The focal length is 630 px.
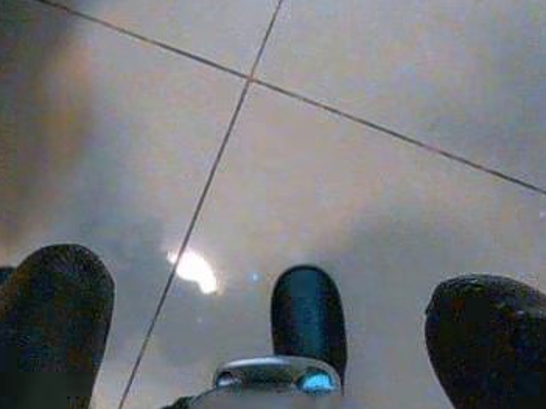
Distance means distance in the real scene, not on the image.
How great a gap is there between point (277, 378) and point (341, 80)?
358 millimetres

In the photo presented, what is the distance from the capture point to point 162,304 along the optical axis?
0.638 metres

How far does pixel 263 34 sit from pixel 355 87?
0.102 m

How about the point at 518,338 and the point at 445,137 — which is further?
the point at 445,137

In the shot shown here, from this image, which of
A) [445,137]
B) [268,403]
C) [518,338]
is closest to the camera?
[518,338]

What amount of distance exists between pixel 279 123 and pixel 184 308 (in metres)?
0.211

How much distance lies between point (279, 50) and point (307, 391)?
392 mm

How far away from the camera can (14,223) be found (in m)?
0.630

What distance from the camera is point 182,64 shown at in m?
0.623

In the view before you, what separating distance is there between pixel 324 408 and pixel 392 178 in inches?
14.04

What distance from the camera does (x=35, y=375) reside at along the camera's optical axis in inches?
2.68

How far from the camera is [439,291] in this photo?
3.95 inches

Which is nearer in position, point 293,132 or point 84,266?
point 84,266

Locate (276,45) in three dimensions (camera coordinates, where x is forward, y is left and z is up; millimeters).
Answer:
(618, -2, 151)

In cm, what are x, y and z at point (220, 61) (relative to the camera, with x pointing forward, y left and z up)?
(62.1, 5.2, 13.8)

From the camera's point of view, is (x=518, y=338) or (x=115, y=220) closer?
(x=518, y=338)

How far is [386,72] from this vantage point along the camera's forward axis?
2.004ft

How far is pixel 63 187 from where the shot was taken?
0.629 m

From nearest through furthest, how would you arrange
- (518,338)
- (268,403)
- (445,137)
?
(518,338)
(268,403)
(445,137)

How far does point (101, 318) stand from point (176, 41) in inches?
21.98

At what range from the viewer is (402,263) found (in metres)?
0.635

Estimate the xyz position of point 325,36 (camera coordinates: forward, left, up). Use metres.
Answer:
(0.614, -0.049, 0.158)

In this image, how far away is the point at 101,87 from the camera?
24.64 inches
